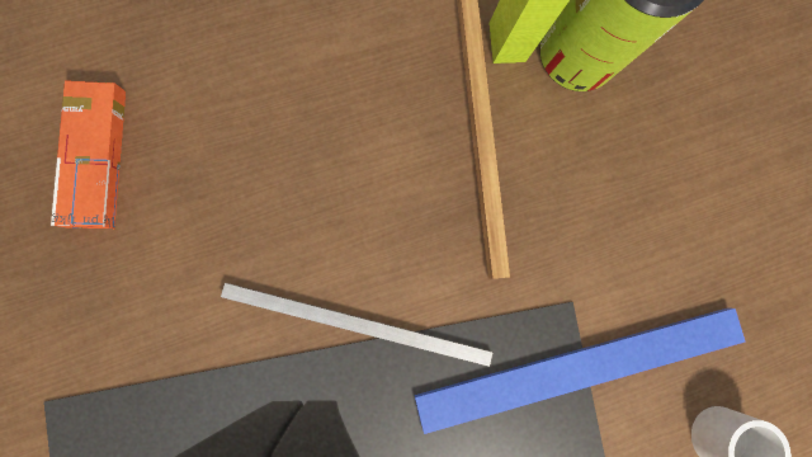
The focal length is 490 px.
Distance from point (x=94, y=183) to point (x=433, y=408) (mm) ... 292 millimeters
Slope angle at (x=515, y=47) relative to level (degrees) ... 90°
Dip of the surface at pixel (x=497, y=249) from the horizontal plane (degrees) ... 0°
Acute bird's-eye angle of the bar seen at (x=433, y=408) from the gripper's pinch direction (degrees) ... 14°
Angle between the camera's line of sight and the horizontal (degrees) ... 83°
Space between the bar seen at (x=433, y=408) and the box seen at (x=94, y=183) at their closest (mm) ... 254 millimeters
